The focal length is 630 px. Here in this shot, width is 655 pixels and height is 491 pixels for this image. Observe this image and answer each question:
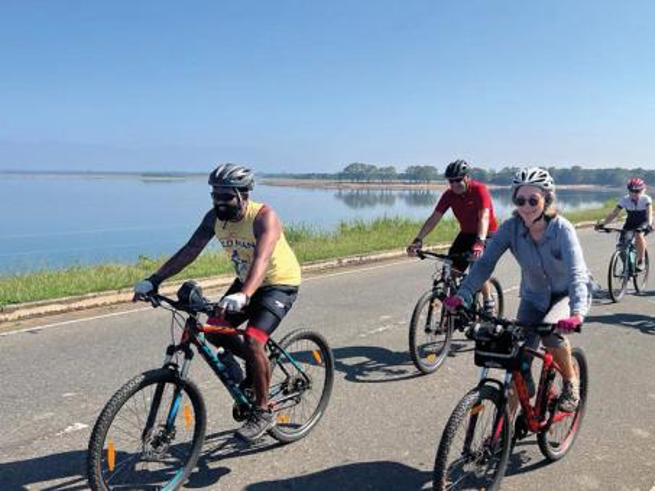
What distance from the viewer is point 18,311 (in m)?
9.26

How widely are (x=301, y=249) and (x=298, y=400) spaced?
12.2m

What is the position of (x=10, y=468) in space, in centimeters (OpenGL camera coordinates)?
(-209, -148, -431)

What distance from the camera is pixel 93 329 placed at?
27.2 ft

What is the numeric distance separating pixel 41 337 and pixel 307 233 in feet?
46.1

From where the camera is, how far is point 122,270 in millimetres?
12963

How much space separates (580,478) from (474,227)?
3.43 meters

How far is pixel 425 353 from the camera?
21.7 feet

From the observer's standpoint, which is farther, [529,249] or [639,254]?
[639,254]

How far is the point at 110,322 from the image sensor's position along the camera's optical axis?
28.6 feet

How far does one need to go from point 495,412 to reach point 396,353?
3.64 meters

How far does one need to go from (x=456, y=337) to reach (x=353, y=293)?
336 centimetres

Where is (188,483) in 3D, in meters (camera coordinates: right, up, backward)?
(-0.89, -1.54, -4.11)

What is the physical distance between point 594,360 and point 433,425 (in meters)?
2.82

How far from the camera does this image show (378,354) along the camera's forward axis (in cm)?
713

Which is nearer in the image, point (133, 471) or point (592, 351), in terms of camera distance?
point (133, 471)

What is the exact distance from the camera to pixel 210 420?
5.17 meters

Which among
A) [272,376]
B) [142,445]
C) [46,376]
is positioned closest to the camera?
[142,445]

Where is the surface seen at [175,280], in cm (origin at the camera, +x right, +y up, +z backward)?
(-274, -64, -1157)

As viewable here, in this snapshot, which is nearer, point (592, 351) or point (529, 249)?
point (529, 249)

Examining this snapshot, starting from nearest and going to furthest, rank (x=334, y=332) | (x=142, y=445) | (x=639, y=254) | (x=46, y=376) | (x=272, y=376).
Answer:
(x=142, y=445) → (x=272, y=376) → (x=46, y=376) → (x=334, y=332) → (x=639, y=254)

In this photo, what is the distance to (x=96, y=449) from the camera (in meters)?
3.51

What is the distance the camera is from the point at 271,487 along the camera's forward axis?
403 centimetres
